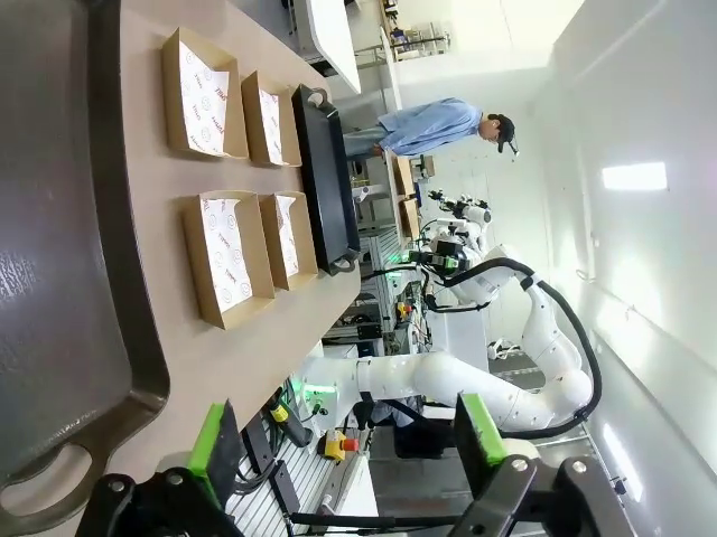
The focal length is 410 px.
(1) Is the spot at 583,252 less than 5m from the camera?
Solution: Yes
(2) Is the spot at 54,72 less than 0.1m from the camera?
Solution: No
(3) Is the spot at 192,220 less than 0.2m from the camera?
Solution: No
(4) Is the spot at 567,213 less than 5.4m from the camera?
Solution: Yes
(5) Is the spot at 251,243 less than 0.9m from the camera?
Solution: Yes
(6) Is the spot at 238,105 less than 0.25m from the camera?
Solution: No
